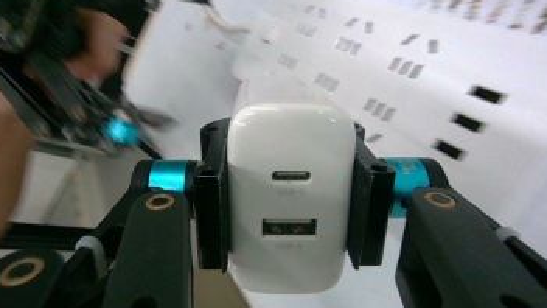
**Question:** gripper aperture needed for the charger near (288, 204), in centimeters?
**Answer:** Around 3.0cm

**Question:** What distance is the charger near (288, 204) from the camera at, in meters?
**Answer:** Around 0.086m

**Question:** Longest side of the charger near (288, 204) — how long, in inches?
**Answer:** Around 2.1in

